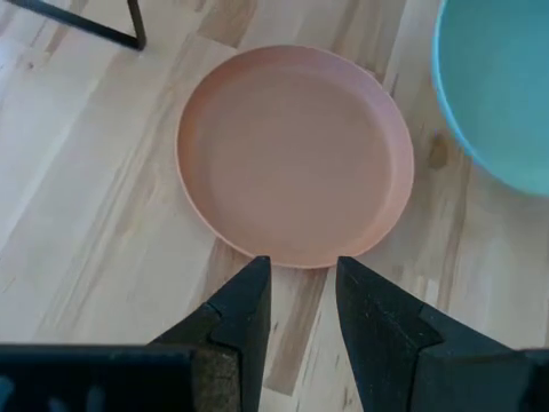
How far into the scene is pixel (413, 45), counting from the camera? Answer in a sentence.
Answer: The distance between the lens and pixel (413, 45) is 359 millimetres.
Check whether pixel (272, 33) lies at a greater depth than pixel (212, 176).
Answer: yep
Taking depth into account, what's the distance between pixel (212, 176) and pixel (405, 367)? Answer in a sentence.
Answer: The distance of pixel (212, 176) from pixel (405, 367) is about 242 millimetres.
